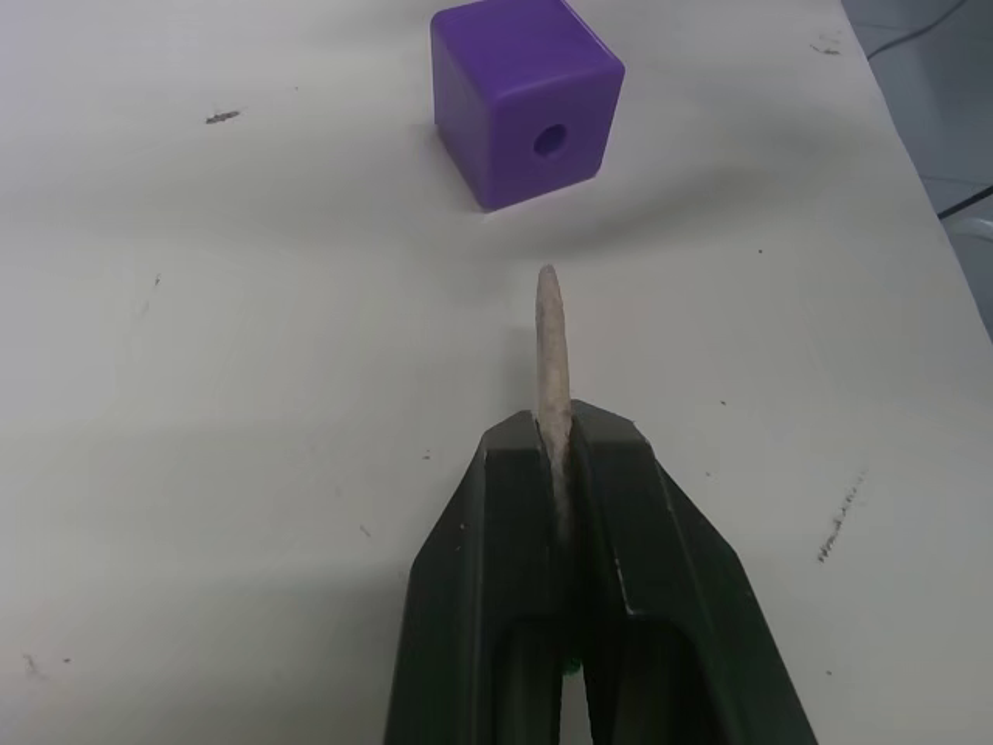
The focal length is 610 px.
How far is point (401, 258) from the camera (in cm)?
12.1
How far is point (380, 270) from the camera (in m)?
0.119
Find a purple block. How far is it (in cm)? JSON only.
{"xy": [526, 101], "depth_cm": 11.1}
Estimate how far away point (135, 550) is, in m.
0.091
